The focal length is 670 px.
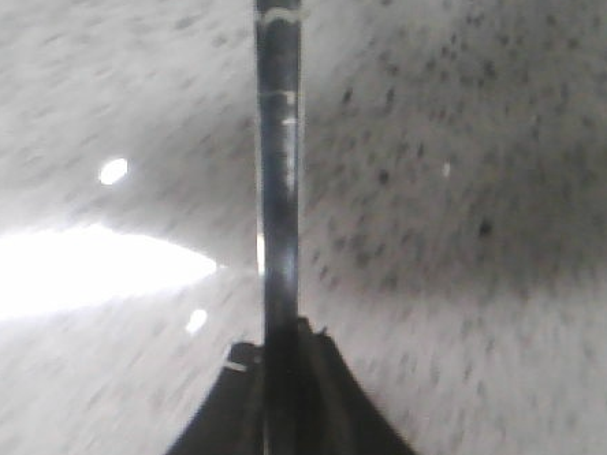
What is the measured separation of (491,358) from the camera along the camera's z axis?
0.170 meters

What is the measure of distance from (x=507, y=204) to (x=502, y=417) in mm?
55

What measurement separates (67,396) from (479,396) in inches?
4.10

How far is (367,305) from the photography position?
16.6 cm

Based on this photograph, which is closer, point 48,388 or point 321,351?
point 321,351

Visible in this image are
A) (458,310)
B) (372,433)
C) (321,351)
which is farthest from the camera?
(458,310)

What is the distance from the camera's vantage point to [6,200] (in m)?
0.158

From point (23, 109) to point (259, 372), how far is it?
0.091 metres

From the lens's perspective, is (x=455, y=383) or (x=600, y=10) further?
(x=455, y=383)

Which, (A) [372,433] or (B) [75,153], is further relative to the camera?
(B) [75,153]

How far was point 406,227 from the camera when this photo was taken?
0.161 metres

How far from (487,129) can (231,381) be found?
90 mm

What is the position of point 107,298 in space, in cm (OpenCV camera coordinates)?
(-4.8, 1.8, 16.5)

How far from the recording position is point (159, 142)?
155 mm

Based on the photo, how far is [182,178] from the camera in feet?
0.515

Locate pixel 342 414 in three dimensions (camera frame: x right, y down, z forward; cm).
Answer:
(0.5, 2.4, 8.8)

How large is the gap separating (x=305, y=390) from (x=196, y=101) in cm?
8.0

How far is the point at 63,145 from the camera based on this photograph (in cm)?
15.4

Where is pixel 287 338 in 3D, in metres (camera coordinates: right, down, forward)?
(-0.003, 0.019, 0.116)

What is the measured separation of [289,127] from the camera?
0.355 ft

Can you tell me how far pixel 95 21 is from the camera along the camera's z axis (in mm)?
147

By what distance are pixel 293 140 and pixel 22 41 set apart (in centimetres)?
7.7

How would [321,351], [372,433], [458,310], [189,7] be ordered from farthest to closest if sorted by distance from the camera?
[458,310], [189,7], [321,351], [372,433]
